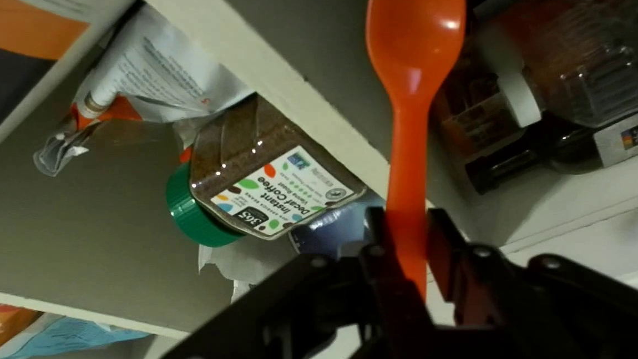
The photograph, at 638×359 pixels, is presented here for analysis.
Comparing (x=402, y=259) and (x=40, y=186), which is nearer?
(x=402, y=259)

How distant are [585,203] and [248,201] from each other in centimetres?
25.8

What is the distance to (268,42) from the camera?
0.16 metres

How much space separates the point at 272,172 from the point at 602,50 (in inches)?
8.08

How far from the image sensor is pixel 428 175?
0.950 feet

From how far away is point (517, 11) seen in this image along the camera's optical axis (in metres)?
0.37

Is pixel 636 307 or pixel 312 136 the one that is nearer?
pixel 636 307

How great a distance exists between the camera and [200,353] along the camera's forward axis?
8.5 cm

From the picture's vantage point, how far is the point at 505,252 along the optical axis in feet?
1.08

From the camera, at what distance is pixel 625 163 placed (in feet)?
1.02

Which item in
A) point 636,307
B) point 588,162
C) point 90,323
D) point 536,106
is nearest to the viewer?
point 636,307

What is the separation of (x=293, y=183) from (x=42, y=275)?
237mm

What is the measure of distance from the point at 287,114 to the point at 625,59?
197mm

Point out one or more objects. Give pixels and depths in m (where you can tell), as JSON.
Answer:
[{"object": "orange spoon", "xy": [415, 37], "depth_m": 0.163}, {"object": "balsamic bottle", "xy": [570, 146], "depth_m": 0.309}, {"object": "coffee jar", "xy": [272, 182], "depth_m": 0.234}, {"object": "clear bottle", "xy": [593, 82]}]

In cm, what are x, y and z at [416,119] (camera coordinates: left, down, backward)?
(-4.0, -2.5, -16.7)

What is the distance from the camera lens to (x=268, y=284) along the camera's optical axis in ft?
0.36

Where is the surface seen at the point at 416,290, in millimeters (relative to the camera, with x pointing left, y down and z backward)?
(-24, 27, -99)

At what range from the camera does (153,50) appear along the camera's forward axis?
0.707ft
